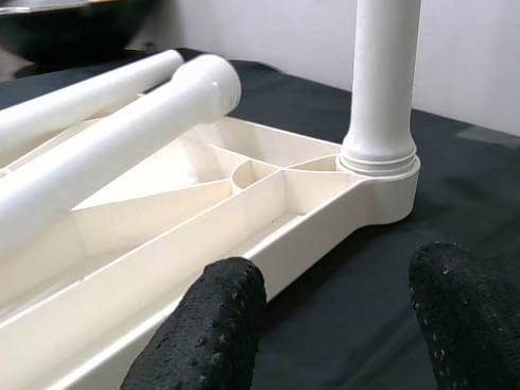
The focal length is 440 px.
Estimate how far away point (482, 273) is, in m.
0.079
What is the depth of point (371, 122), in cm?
28.8
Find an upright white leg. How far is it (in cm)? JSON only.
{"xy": [385, 73], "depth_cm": 27.3}
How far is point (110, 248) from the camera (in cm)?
29.1
